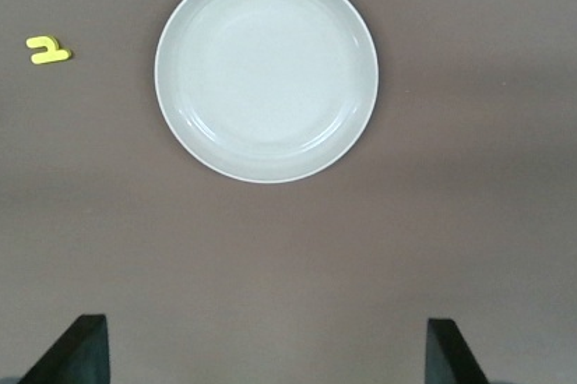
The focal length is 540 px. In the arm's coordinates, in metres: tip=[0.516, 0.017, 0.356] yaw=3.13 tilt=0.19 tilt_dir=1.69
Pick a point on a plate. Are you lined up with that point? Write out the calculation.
Plate: at (268, 69)
Going straight down, the gripper lands at: (282, 84)
Offset right in the picture: about -0.012 m
Offset up in the picture: about 0.015 m
Picture right, in the arm's axes = (cos(yaw), sin(yaw)) = (cos(3.13), sin(3.13)) = (-1.000, 0.012)
Picture up, in the arm's axes = (-sin(yaw), cos(yaw)) = (-0.012, -1.000)
Move = offset right * picture right + offset up * picture up = -0.012 * (-1.000, 0.012) + 0.015 * (-0.012, -1.000) = (0.012, -0.015) m
Goal = tip + move = (0.516, 0.017) + (0.012, -0.015) = (0.528, 0.002) m
Distance to move = sqrt(0.012^2 + (-0.015)^2) = 0.019 m
Lined up (within 0.02 m)? 0.019 < 0.02, so yes
